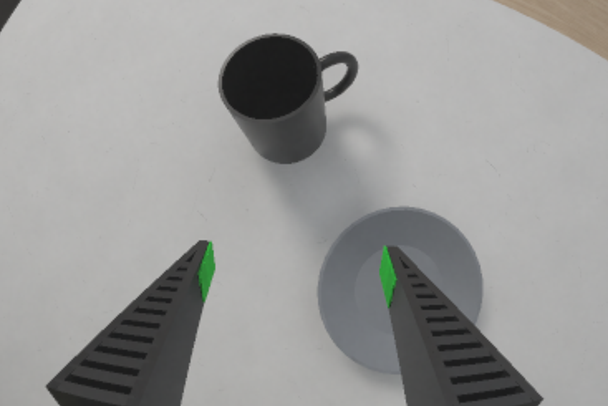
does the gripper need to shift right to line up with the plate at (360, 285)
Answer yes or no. Yes
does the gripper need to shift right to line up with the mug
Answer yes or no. No
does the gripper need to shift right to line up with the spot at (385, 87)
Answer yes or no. Yes
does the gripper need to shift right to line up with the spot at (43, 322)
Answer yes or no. No
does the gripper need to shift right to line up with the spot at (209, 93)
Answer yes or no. No
